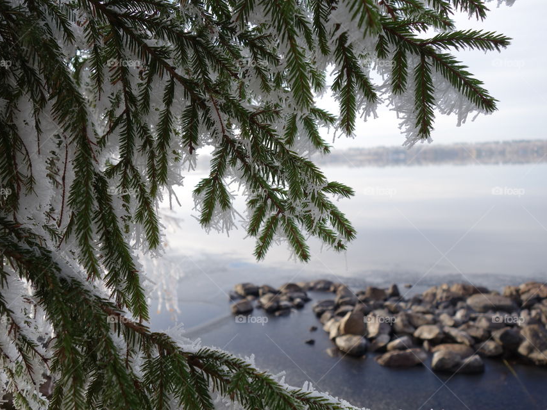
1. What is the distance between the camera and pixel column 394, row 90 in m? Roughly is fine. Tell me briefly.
About 1.6m from the camera.
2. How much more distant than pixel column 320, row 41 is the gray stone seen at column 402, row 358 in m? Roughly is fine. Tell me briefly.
Approximately 3.2m.
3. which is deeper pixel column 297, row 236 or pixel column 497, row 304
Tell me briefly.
Pixel column 497, row 304.
